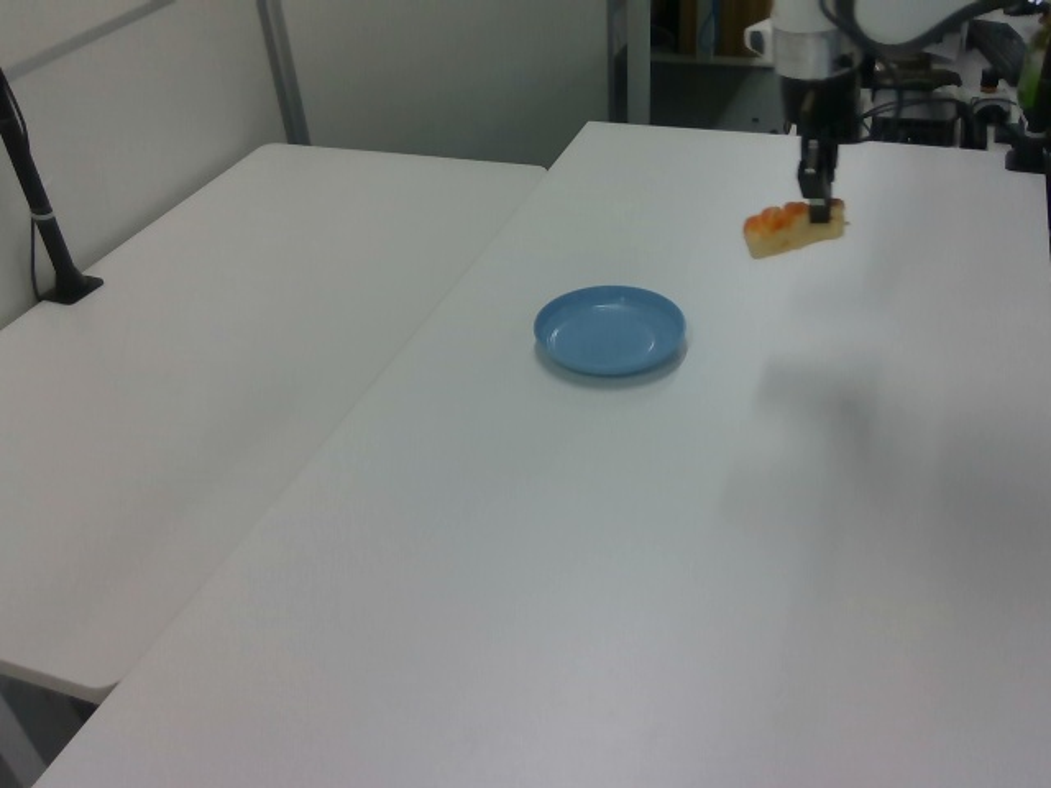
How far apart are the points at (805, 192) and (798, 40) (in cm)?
16.9
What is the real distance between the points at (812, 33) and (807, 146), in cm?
12.2
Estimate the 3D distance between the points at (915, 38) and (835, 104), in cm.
16.2
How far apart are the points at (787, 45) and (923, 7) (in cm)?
17.1
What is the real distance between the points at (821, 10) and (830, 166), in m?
0.18
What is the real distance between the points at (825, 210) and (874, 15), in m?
0.30
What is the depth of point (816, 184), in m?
1.05
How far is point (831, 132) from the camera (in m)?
1.07
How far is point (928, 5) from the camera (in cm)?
82.5
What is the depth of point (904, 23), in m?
0.84
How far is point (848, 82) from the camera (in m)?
1.00
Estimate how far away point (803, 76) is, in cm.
99.0
